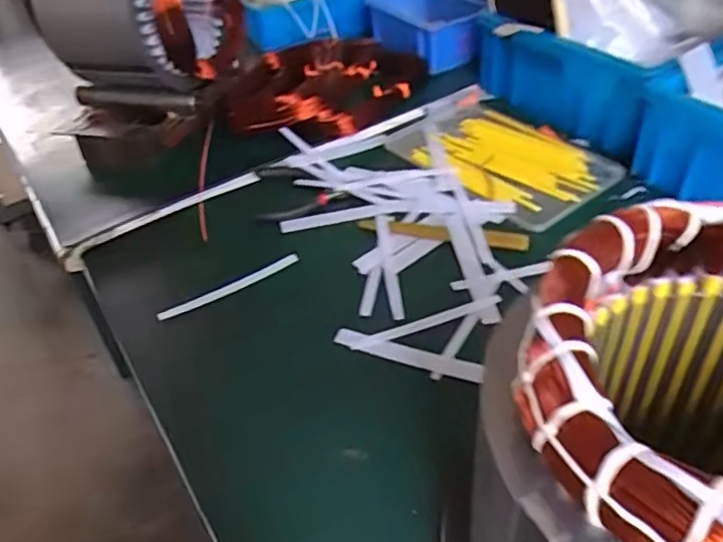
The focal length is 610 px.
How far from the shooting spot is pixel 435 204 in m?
0.509

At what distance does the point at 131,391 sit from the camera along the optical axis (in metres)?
1.389

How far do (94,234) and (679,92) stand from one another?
1.565 ft

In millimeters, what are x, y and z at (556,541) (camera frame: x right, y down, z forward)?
(51, 71, 160)

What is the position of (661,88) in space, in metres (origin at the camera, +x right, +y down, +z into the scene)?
(0.228, -0.139, 0.469)

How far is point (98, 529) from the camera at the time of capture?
121.7 centimetres

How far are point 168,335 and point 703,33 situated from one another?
566mm

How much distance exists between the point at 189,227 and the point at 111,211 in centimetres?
6.5

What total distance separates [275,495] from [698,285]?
22.4 cm

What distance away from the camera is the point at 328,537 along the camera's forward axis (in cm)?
30.6

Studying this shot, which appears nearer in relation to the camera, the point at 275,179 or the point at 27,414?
the point at 275,179

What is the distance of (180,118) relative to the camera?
1.924 ft

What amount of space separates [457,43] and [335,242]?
0.310 meters

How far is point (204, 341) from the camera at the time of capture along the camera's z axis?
1.771 ft

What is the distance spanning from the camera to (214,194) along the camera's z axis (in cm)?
53.6

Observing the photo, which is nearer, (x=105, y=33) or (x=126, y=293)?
(x=126, y=293)

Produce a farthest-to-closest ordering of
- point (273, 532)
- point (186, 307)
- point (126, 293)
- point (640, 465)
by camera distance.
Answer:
point (126, 293) → point (186, 307) → point (273, 532) → point (640, 465)

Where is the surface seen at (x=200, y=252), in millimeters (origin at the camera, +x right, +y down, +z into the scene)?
(-134, -15, 500)

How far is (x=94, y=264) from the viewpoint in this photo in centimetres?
49.2

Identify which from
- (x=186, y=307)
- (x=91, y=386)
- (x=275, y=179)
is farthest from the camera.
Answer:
(x=91, y=386)

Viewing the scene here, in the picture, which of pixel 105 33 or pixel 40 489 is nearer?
pixel 105 33

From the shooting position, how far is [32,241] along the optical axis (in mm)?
1848

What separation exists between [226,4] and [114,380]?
1043mm
